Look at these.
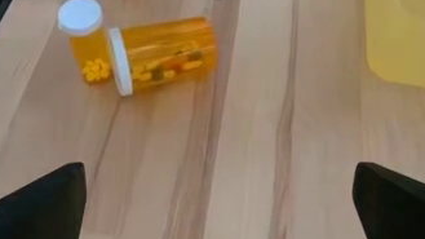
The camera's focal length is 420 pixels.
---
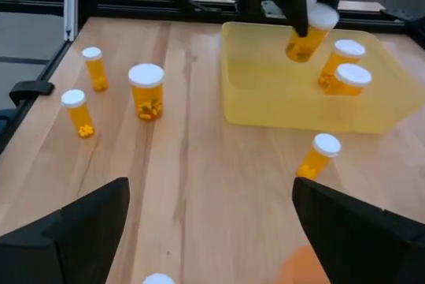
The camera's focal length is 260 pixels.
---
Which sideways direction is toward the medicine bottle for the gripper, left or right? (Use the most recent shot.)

Left

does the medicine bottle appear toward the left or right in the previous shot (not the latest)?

Left

